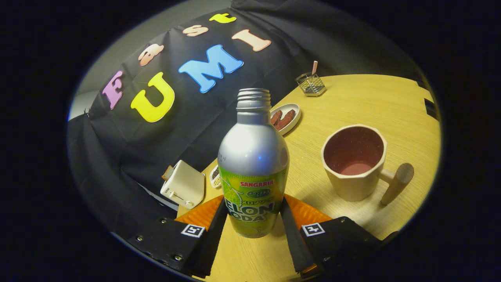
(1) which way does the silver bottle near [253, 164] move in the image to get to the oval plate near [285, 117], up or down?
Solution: Up.
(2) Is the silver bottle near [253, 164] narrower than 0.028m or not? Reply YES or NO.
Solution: NO.
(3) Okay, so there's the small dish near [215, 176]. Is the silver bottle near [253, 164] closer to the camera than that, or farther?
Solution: Closer.
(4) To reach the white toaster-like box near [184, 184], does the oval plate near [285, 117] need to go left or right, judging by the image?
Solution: Left.
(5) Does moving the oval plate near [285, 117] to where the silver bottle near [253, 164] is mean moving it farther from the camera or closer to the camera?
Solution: Closer.
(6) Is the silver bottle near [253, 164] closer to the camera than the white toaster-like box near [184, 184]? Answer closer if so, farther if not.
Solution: Closer.
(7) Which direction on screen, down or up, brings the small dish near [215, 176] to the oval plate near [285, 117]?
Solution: Up.
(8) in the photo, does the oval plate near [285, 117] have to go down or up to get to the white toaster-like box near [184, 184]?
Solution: Down.
